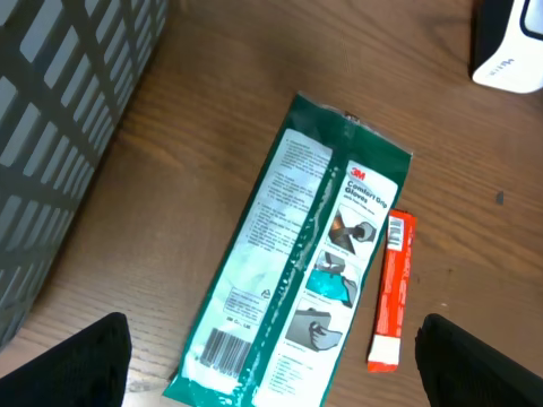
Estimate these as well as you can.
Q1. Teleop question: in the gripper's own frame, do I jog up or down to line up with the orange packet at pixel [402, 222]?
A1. down

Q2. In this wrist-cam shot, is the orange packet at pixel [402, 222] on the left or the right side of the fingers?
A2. right

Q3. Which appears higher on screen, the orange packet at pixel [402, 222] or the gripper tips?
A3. the orange packet at pixel [402, 222]

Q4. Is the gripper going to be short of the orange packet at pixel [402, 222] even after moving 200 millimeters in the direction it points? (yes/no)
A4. yes

